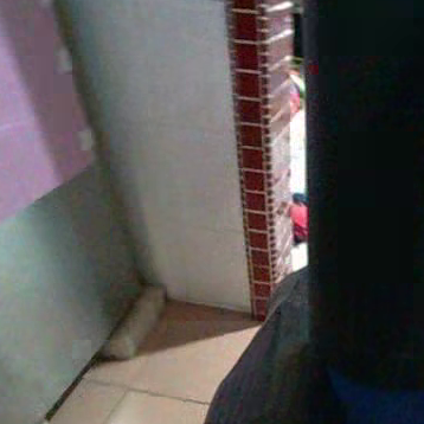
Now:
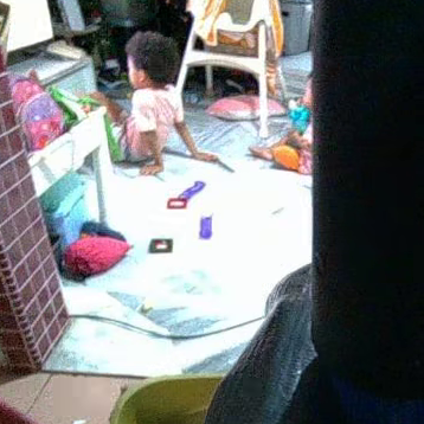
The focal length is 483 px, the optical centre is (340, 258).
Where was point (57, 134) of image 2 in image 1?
[296, 108]
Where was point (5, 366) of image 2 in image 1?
[250, 313]
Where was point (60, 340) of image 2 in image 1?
hidden
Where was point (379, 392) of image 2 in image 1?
on the gripper
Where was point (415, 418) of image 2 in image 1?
on the gripper
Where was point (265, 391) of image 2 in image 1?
on the gripper
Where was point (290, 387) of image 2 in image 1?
on the gripper
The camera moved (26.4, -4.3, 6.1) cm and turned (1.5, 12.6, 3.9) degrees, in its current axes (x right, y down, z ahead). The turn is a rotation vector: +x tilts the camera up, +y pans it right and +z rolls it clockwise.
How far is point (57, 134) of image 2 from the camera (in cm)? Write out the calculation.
Match in image 1: (296, 108)
Lens distortion: small
Without the rotation = (296, 108) rotated by (-1.5, -12.6, -3.9) degrees = (175, 122)
Parallax in x = 175 - 57 = 118 px
Pixels from centre = 175 - 340 = -165 px
Depth = (focal length × move right - pixels from centre × move ahead) / parallax = (483 × 26.4 - (-165) × 6.1) / 118 = (12751.2 - (-1006.5)) / 118 = 13757.7 / 118 = 116.6 cm
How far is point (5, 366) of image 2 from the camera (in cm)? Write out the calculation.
Match in image 1: (250, 313)
Lens distortion: small
Without the rotation = (250, 313) rotated by (-1.5, -12.6, -3.9) degrees = (138, 340)
Parallax in x = 138 - 5 = 133 px
Pixels from centre = 138 - 340 = -202 px
Depth = (focal length × move right - pixels from centre × move ahead) / parallax = (483 × 26.4 - (-202) × 6.1) / 133 = (12751.2 - (-1232.2)) / 133 = 13983.4 / 133 = 105.1 cm
